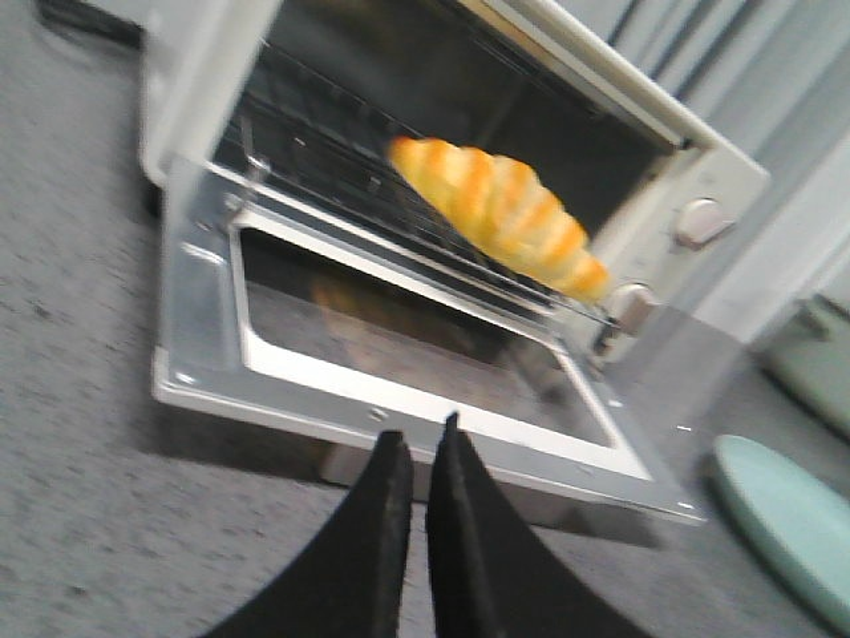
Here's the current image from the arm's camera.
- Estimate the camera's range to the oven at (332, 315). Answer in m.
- approximately 0.370 metres
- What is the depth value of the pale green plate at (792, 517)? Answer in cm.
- approximately 50.7 centimetres
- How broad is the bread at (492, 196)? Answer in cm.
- approximately 5.4 centimetres
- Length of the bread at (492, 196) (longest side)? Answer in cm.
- approximately 14.0 centimetres
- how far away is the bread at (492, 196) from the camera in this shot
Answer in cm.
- approximately 35.5 centimetres
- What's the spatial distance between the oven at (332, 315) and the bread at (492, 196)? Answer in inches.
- approximately 4.4 inches
